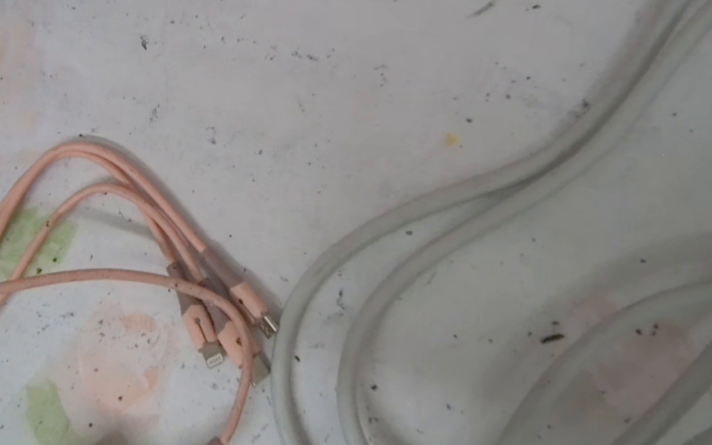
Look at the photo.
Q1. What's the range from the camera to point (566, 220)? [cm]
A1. Measured from the camera, point (566, 220) is 21.3 cm away.

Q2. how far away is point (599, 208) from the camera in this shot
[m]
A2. The z-distance from the camera to point (599, 208) is 0.215 m.

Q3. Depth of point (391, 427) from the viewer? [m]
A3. Along the camera's viewing axis, point (391, 427) is 0.197 m out.

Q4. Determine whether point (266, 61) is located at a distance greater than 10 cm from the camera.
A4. Yes

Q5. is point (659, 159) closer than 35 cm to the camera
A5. Yes

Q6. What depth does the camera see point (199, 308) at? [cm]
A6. The distance between the lens and point (199, 308) is 19.1 cm.

